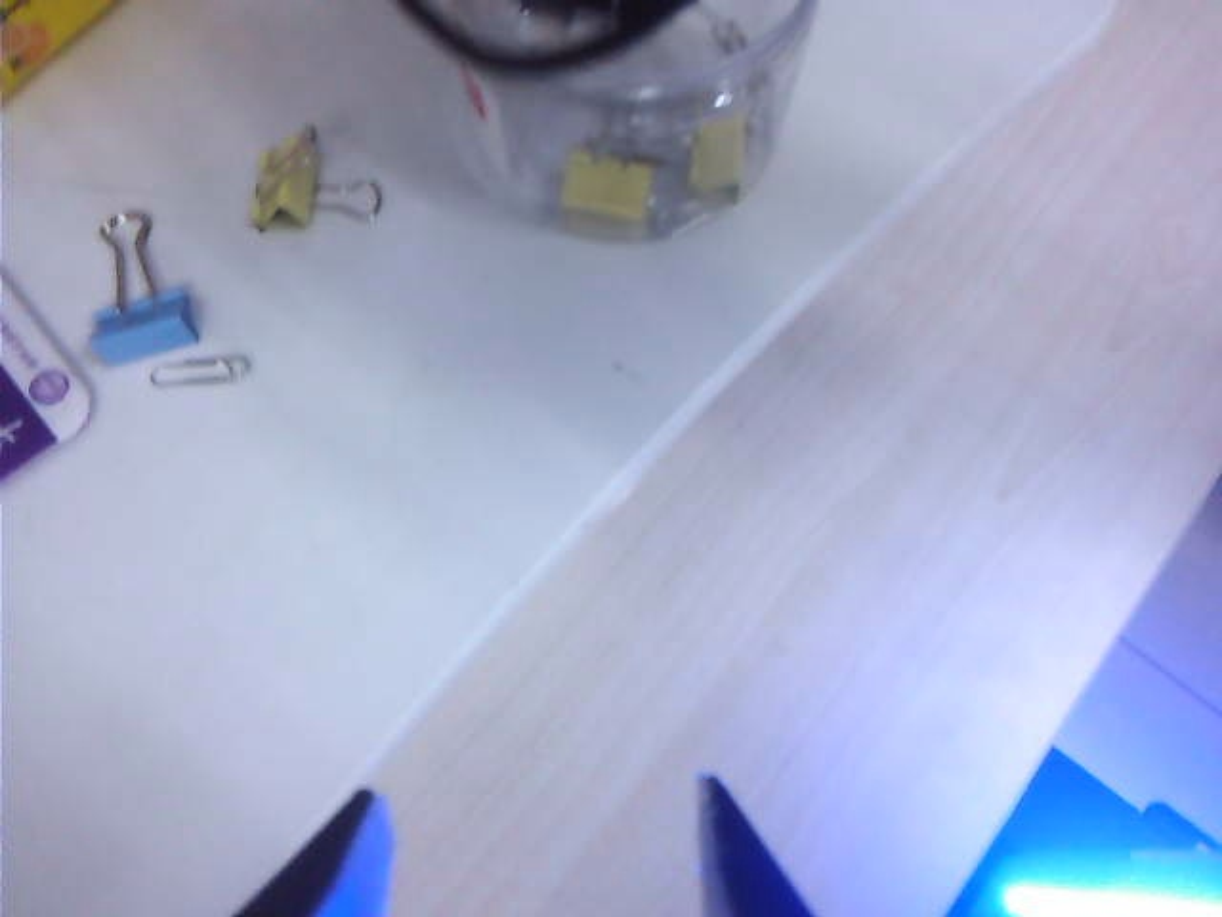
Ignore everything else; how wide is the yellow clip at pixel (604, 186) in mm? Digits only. 18
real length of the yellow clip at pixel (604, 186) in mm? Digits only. 27
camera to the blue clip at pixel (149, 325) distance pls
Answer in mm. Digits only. 245
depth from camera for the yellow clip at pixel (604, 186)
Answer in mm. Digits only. 268
